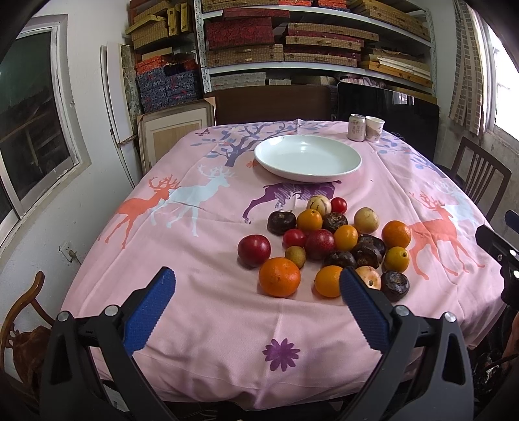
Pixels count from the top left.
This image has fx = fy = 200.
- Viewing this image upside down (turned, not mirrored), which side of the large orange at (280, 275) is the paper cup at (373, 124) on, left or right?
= left
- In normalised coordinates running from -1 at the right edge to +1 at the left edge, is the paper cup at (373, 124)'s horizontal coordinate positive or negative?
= negative
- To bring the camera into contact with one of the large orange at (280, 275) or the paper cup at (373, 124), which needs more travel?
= the paper cup
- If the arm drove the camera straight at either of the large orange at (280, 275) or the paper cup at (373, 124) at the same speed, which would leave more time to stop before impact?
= the paper cup
